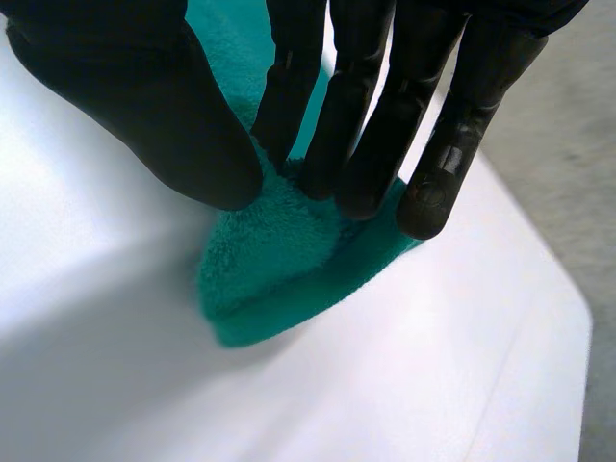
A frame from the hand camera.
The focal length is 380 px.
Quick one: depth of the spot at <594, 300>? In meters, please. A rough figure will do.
0.63

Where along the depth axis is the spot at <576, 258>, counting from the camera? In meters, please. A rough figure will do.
0.63

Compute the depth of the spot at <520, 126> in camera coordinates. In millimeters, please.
620

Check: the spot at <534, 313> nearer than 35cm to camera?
No

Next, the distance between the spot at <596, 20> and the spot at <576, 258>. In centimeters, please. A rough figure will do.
36

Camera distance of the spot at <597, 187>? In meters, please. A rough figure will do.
0.58

